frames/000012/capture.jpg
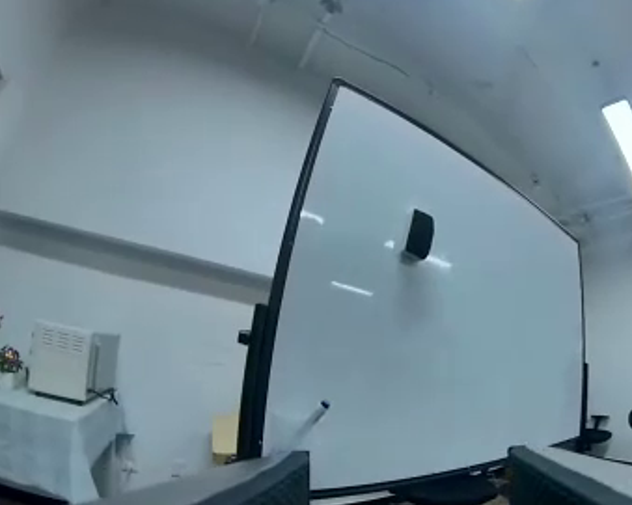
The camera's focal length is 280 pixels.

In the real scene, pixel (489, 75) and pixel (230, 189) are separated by 7.0 feet, point to point.
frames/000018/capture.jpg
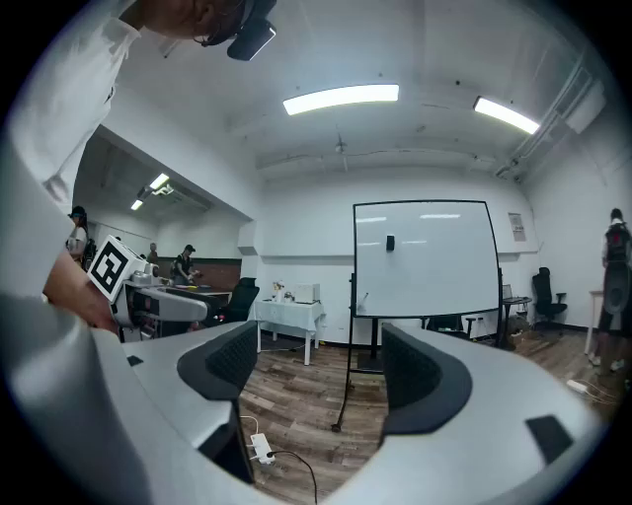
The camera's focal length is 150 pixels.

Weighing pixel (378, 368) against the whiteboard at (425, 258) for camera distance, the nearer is the whiteboard at (425, 258).
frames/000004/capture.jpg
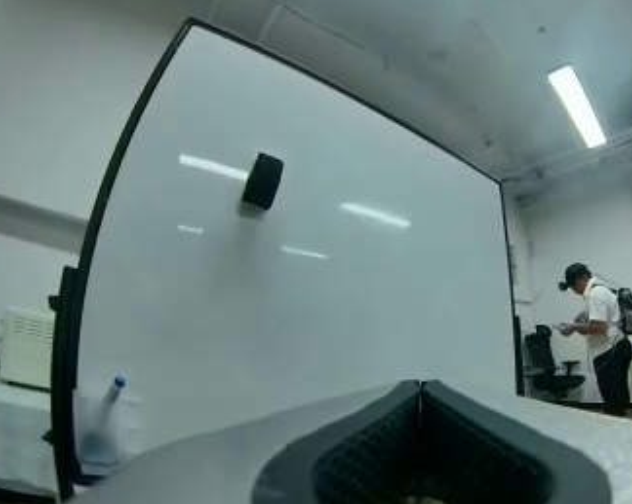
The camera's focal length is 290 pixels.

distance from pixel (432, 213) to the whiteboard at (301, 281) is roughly 1.6 feet
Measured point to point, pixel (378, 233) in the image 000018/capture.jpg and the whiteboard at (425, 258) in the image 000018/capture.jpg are 1.3 feet apart.
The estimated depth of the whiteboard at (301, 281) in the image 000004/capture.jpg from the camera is 2.1 feet.
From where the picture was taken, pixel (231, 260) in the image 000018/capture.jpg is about 10.0 feet away.
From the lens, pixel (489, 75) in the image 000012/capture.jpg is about 6.3 feet away.
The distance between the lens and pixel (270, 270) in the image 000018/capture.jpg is 9.0 feet.
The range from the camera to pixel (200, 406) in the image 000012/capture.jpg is 4.8 feet.
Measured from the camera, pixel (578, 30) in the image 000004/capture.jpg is 4.6 feet away.
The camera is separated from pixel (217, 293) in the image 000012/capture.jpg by 5.5 feet.
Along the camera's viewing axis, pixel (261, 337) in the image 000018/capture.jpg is 8.0 feet out.
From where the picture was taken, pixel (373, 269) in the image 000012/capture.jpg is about 1.9 feet away.
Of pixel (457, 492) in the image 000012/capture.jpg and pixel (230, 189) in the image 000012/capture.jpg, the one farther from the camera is pixel (230, 189) in the image 000012/capture.jpg.
